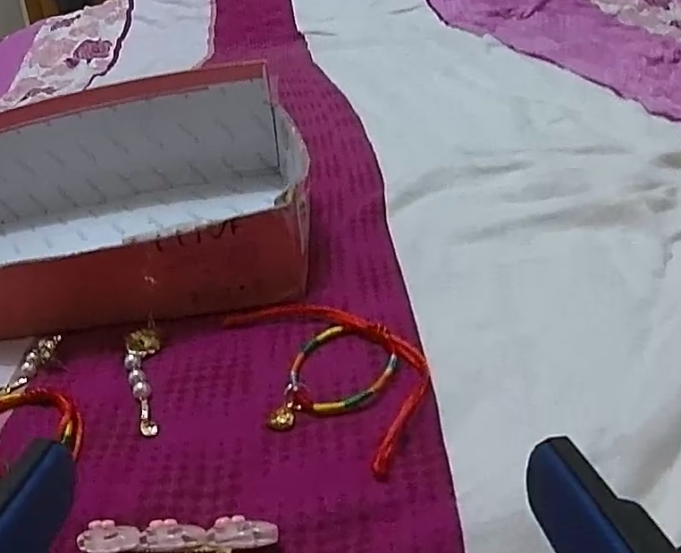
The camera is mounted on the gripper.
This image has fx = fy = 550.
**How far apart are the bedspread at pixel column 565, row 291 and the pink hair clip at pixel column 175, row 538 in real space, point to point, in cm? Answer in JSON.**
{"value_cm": 19}

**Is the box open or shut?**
The box is open.

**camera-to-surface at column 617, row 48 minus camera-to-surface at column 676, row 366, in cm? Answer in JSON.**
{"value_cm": 50}

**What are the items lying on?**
They are lying on a magenta and white cloth that looks like a bedspread.

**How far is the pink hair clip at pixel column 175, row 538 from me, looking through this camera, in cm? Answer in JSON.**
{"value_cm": 15}

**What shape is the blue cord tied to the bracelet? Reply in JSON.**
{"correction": "the cord is red, not blue", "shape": "long and curved, with loose ends"}

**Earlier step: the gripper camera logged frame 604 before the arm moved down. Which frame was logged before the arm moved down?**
Frame 604 was logged before the arm moved down.

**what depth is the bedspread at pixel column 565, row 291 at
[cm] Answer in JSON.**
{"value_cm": 23}

